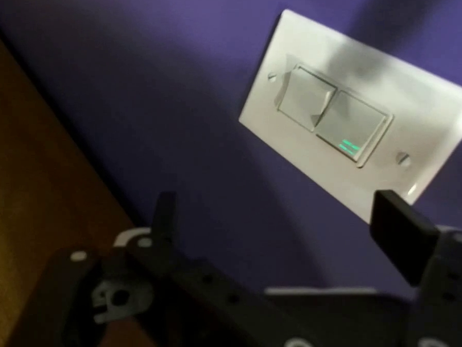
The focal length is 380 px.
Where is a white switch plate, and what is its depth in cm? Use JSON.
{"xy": [434, 108], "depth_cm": 17.4}
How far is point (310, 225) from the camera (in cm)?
24.0
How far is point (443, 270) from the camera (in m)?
0.095
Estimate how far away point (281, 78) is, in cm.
23.7
